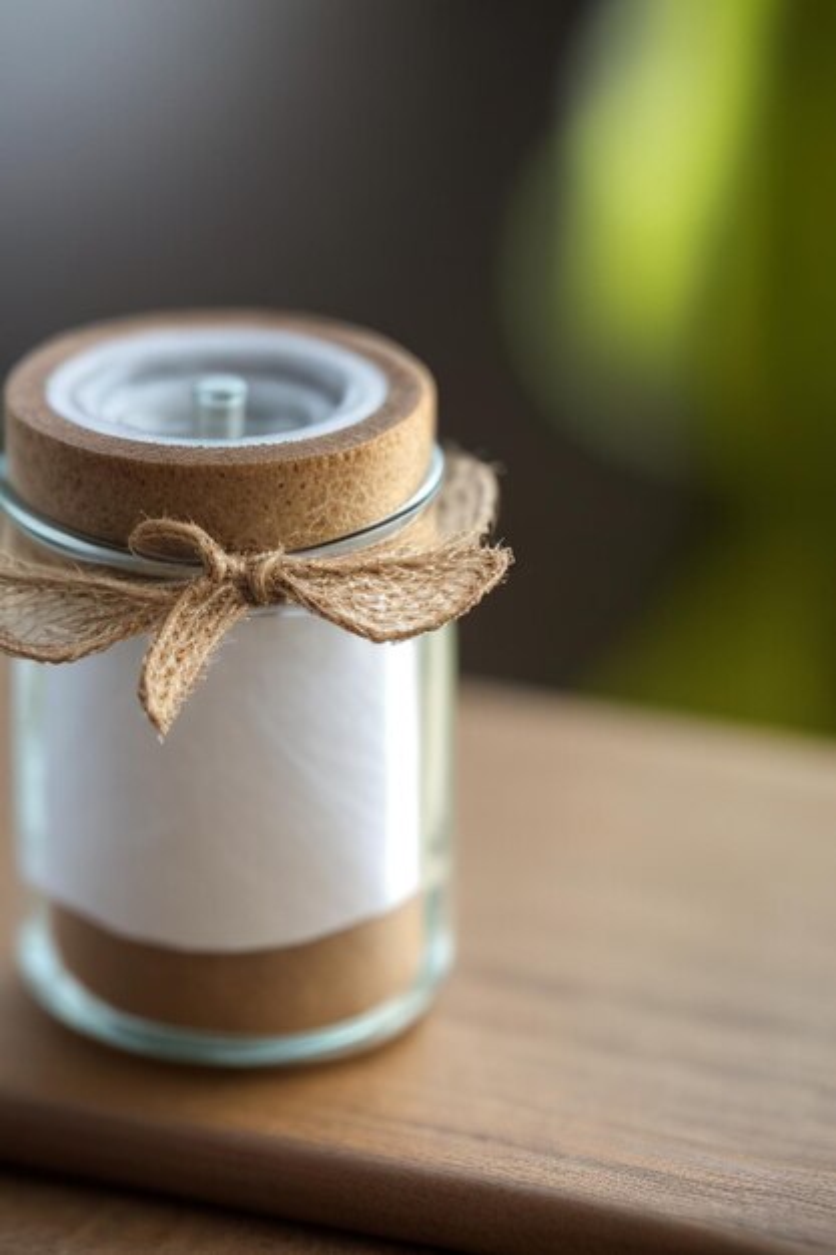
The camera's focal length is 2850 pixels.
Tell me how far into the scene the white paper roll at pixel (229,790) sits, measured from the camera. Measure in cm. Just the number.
39.3

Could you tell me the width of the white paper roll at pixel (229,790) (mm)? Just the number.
56

